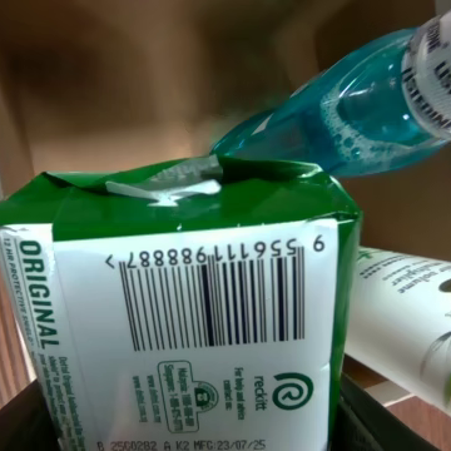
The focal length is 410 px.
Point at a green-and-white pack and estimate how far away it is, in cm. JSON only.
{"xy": [177, 261], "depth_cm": 5.5}
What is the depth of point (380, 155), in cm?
11.5
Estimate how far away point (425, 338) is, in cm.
11.9
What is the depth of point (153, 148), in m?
0.233
